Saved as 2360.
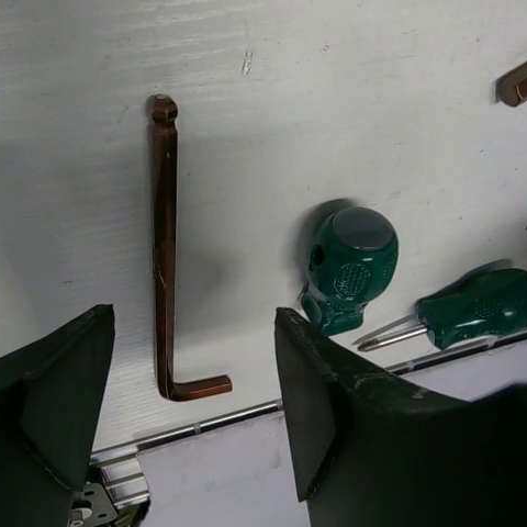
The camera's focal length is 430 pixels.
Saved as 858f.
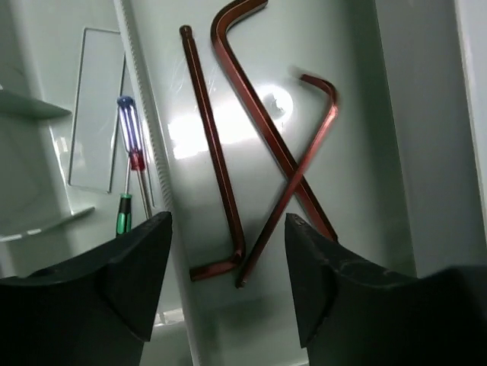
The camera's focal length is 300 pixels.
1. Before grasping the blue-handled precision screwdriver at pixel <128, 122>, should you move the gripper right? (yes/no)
No.
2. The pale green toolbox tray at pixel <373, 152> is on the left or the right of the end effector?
right
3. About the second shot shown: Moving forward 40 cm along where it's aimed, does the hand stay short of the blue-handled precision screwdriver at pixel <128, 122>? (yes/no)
No.
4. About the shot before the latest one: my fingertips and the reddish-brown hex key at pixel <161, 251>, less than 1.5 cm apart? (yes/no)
No.
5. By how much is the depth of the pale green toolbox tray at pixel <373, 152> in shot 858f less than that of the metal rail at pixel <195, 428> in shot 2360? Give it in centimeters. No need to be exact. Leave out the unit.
6
